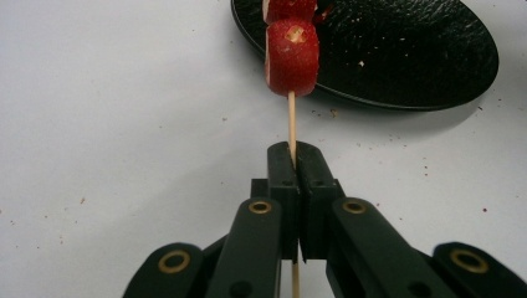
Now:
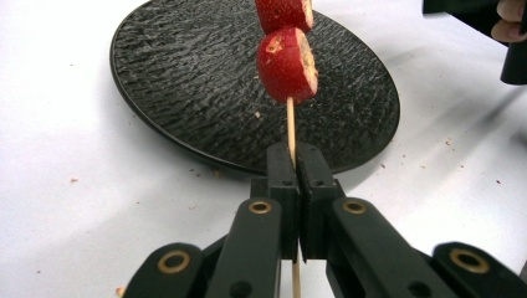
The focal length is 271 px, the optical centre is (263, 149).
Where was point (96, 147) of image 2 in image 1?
[232, 93]
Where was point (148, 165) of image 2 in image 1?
[277, 107]
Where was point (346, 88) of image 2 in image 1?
[436, 38]
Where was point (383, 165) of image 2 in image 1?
[480, 107]
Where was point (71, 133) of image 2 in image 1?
[210, 83]
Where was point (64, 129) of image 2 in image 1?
[203, 80]
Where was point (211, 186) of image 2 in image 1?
[332, 124]
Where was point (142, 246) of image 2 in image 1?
hidden
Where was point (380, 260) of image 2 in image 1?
on the gripper
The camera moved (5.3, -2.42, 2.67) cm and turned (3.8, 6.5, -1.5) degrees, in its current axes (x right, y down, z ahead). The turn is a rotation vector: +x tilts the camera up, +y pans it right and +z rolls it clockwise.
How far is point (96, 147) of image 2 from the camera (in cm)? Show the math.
In image 1: (232, 93)
Lens distortion: small
Without the rotation = (232, 93) rotated by (-3.8, -6.5, 1.5) degrees = (202, 109)
Parallax in x = 202 - 96 = 106 px
Pixels from centre = 202 - 263 = -61 px
Depth = (focal length * move right - pixels from centre * move ahead) / parallax = (271 * 5.3 - (-61) * 2.67) / 106 = (1436.3 - (-162.87)) / 106 = 1599.17 / 106 = 15.1 cm
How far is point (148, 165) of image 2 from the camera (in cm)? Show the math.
In image 1: (277, 107)
Lens distortion: small
Without the rotation = (277, 107) rotated by (-3.8, -6.5, 1.5) degrees = (247, 125)
Parallax in x = 247 - 148 = 99 px
Pixels from centre = 247 - 263 = -16 px
Depth = (focal length * move right - pixels from centre * move ahead) / parallax = (271 * 5.3 - (-16) * 2.67) / 99 = (1436.3 - (-42.72)) / 99 = 1479.02 / 99 = 14.9 cm
